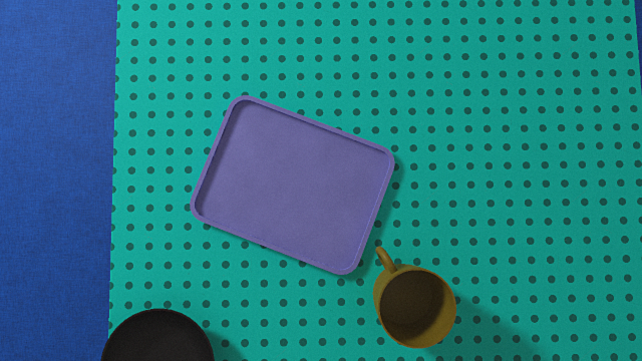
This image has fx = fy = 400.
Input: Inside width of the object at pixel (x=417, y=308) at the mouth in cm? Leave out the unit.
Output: 9
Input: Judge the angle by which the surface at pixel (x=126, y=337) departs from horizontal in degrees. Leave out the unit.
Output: 42
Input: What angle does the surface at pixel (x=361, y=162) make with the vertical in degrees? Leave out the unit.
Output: 90
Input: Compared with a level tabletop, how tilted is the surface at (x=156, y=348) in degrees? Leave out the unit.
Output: 0
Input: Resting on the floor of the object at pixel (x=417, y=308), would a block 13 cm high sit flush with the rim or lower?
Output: No.
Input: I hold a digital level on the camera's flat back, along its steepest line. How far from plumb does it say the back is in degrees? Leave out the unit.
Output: 85
